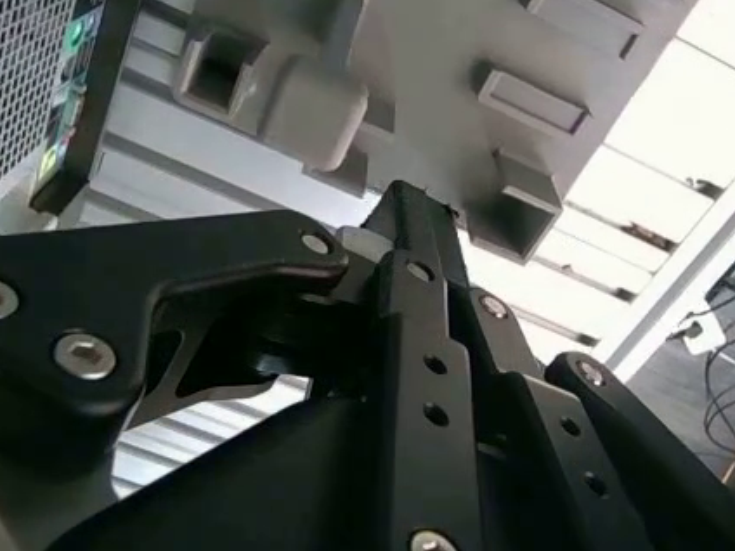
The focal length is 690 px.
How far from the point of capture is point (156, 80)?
357mm

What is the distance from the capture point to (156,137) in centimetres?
37.5

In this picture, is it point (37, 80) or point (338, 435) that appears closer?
point (338, 435)

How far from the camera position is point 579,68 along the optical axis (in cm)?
33.8

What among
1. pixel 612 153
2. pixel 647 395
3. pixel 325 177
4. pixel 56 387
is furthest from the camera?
pixel 647 395

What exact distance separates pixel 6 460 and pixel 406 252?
0.255 feet

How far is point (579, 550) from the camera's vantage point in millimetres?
75

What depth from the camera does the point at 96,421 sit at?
69 millimetres

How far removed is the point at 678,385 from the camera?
4.910ft

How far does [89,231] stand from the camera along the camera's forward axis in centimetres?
9.2

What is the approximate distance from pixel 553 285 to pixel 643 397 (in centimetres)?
123.9

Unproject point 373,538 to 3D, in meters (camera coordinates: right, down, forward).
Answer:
(0.001, 0.025, 0.065)

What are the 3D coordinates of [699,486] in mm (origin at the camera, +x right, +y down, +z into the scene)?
(50, 31, 103)

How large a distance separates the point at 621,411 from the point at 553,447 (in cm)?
2.9

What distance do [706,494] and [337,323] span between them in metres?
0.062

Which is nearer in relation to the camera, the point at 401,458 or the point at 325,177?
the point at 401,458

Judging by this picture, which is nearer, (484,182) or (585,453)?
(585,453)

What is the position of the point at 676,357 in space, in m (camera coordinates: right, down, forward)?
(0.654, 0.173, 1.451)

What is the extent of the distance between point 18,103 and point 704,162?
33.9 cm

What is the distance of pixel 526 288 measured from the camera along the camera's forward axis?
16.61 inches

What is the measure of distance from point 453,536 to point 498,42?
0.994 feet

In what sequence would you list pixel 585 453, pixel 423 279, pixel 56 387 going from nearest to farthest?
pixel 56 387, pixel 585 453, pixel 423 279

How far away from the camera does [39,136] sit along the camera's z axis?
0.310m
